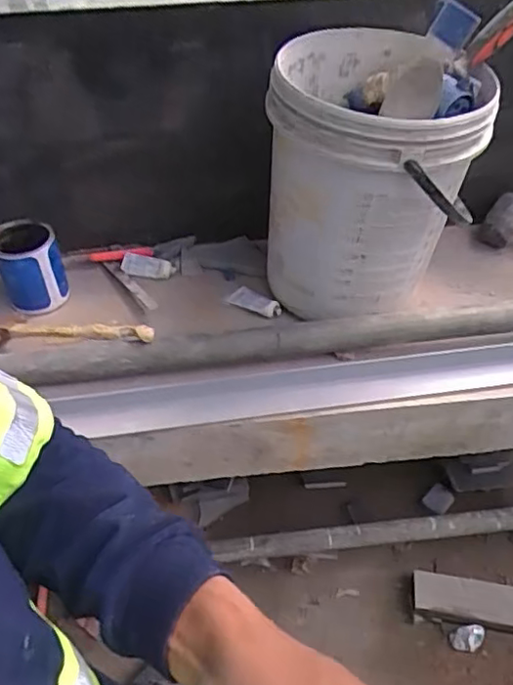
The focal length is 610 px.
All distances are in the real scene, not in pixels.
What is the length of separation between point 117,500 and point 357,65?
0.843 metres

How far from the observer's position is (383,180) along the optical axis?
2.551ft

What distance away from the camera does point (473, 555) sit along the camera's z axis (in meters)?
1.523

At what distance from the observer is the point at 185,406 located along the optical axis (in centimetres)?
86.3

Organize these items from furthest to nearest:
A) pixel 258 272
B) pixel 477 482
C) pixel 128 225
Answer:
pixel 477 482, pixel 128 225, pixel 258 272

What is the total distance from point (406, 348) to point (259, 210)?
374mm

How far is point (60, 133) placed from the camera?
1123 mm

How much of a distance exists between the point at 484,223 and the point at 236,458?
64.2cm

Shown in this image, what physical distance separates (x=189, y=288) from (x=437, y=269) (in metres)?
0.473

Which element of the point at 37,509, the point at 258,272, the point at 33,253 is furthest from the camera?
the point at 258,272

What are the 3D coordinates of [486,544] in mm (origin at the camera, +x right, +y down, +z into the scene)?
(588, 519, 1538)

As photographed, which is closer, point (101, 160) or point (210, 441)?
point (210, 441)

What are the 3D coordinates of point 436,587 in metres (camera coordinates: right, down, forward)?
(0.429, 0.586, 1.428)

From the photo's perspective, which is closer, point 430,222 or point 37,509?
point 37,509

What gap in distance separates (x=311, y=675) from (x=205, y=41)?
0.854 meters

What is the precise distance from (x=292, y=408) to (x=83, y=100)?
0.639 metres

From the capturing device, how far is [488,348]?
928 millimetres

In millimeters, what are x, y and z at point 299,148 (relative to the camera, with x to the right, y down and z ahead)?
(57, -256, 824)

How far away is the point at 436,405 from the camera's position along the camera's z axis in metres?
0.891

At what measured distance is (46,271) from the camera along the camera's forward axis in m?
1.000

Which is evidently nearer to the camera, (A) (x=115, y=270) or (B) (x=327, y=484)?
(A) (x=115, y=270)

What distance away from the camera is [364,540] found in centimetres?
132.2

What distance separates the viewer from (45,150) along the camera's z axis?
1.149m
